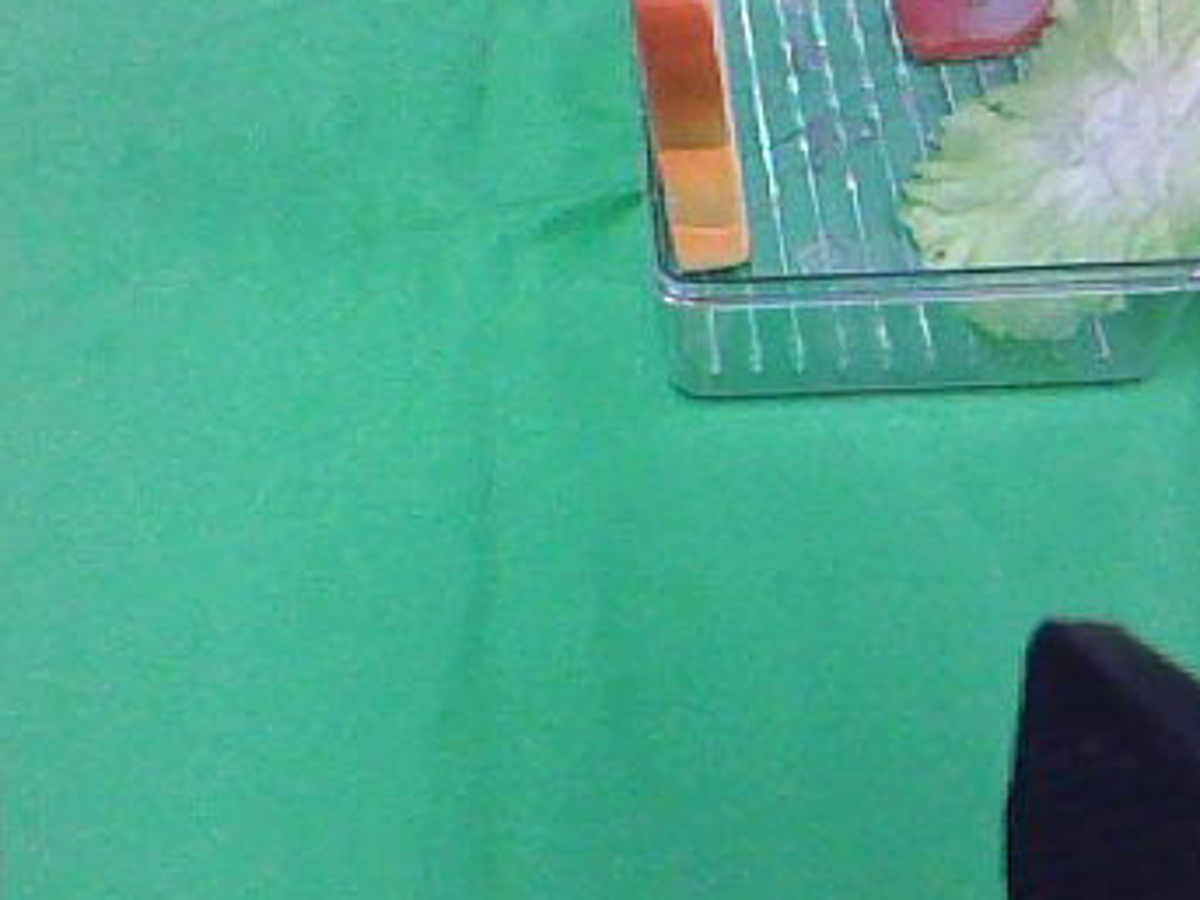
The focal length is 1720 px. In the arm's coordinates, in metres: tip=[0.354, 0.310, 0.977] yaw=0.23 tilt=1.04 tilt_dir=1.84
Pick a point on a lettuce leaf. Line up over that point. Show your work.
Lettuce leaf: at (1131, 145)
Spot straight below the gripper: below the image
Offset right in the image ≈ 0.153 m
Offset up in the image ≈ 0.254 m
Image right, in the arm's axes = (cos(yaw), sin(yaw)) = (cos(0.23), sin(0.23)) = (0.974, 0.228)
Image up, in the arm's axes = (-sin(yaw), cos(yaw)) = (-0.228, 0.974)
Move = offset right × image right + offset up × image up = 0.153 × (0.974, 0.228) + 0.254 × (-0.228, 0.974) = (0.091, 0.282) m
Goal = tip + move = (0.354, 0.310) + (0.091, 0.282) = (0.445, 0.592) m
Length of the move = √(0.091² + 0.282²) = 0.296 m
Lined up before moving (within 0.02 m)? 0.296 ≥ 0.02, so no
